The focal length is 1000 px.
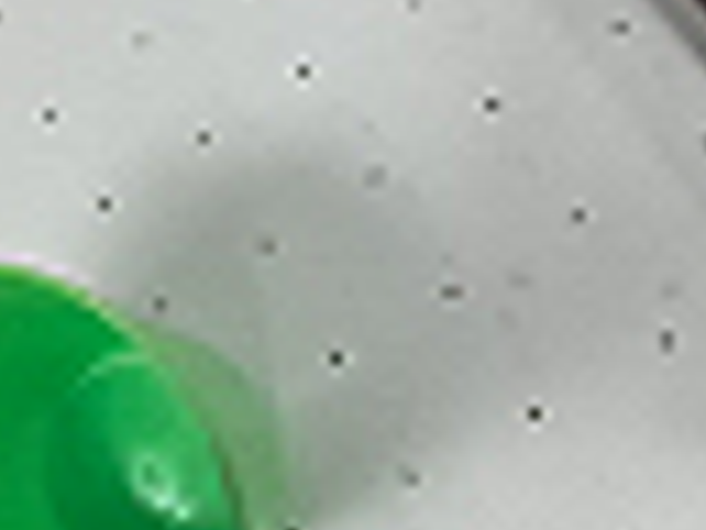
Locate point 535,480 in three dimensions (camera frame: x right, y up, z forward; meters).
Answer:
(0.027, -0.033, 0.167)

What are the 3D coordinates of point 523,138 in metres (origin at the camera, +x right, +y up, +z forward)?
(0.027, 0.021, 0.168)

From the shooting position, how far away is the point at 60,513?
0.170 metres

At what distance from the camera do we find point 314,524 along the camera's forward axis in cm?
17.2

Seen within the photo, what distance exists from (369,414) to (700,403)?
4.9 centimetres

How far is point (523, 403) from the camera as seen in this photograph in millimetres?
168

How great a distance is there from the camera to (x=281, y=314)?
0.571 ft

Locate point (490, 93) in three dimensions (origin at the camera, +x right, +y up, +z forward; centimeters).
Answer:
(2.2, 2.8, 16.9)

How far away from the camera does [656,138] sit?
0.165 meters

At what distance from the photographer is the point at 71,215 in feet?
0.594

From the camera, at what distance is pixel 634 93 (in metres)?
0.166

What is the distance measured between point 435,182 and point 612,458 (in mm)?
50

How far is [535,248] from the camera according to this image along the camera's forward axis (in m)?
0.168

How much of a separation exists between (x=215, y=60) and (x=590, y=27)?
0.205 feet

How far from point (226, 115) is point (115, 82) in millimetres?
23

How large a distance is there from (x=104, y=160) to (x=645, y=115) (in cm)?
9.1

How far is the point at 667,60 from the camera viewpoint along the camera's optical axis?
165mm

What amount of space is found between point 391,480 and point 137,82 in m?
0.082
